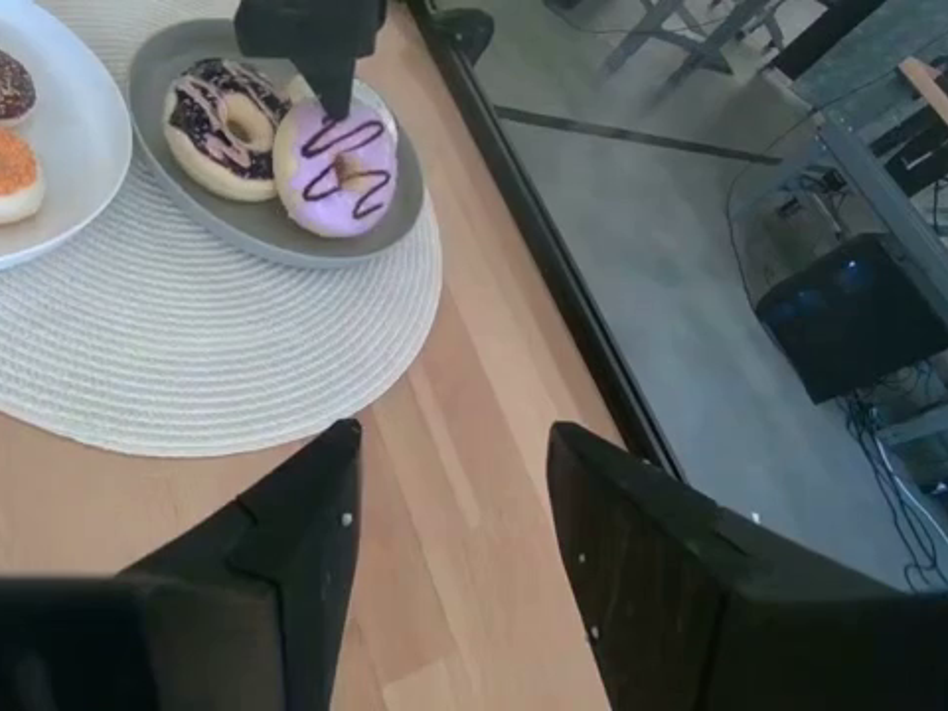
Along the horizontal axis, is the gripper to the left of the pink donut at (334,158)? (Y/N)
N
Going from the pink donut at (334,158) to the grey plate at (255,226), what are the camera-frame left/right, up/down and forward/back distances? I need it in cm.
left: 4.6 centimetres, down: 3.7 centimetres, forward: 0.6 centimetres
